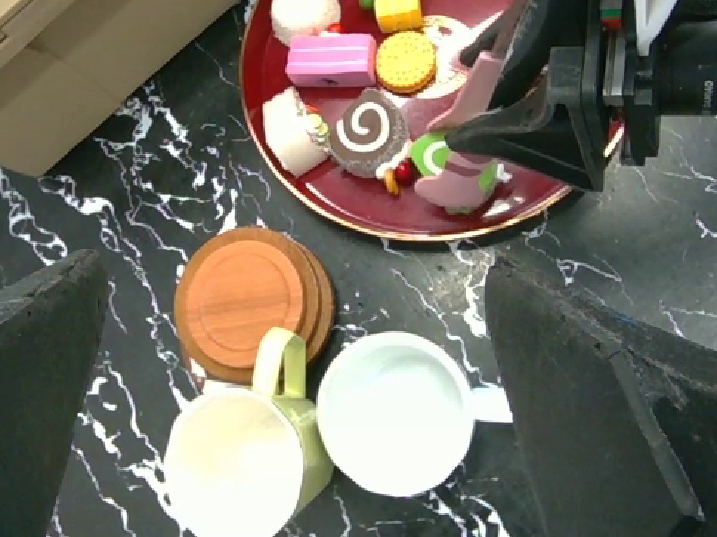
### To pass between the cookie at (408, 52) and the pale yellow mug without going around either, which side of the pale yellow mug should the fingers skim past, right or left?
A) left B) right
B

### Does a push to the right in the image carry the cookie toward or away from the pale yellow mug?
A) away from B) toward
A

